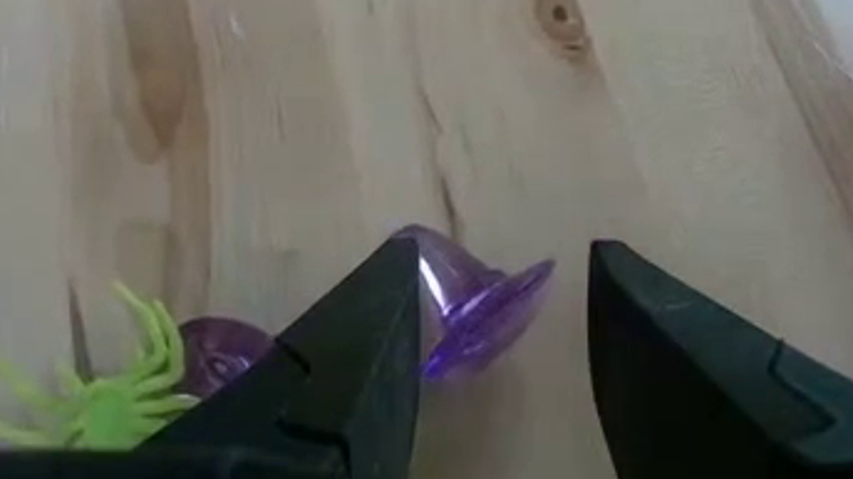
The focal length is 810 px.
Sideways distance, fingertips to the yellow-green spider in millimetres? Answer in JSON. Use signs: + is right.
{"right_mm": -53}
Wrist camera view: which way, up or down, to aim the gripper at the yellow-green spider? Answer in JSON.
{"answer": "down"}
